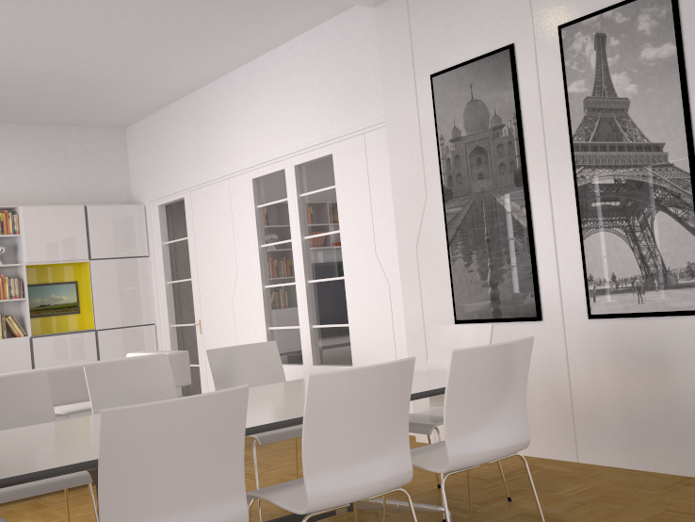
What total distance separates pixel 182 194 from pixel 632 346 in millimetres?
6032

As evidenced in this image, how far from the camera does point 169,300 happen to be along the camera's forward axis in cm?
1001

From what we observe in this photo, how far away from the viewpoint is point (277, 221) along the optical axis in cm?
805

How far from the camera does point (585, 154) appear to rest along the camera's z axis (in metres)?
4.91

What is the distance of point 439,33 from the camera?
5854 millimetres

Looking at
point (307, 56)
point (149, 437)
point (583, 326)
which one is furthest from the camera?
point (307, 56)

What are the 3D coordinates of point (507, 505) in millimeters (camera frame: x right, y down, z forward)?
(828, 1268, 4312)

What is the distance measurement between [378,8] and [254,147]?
2317 mm

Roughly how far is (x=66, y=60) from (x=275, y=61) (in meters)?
1.88

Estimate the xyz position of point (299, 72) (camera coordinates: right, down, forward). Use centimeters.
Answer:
(-44, -170, 754)

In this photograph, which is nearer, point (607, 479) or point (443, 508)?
point (443, 508)

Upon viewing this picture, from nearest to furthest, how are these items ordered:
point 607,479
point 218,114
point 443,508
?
point 443,508
point 607,479
point 218,114

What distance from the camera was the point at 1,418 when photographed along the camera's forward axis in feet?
13.4

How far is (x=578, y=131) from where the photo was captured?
4939 mm

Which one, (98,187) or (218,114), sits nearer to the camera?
(218,114)

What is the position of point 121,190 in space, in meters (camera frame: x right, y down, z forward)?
(-2.84, -0.88, 10.57)

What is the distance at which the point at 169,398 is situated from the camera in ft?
15.0

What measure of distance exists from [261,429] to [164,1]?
4.30 meters

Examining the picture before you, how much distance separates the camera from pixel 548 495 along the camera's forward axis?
14.5 ft

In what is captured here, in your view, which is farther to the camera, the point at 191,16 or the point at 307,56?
the point at 307,56

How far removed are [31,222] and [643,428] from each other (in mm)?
7222

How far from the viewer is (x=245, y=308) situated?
8.53 meters

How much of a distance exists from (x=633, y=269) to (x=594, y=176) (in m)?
0.60
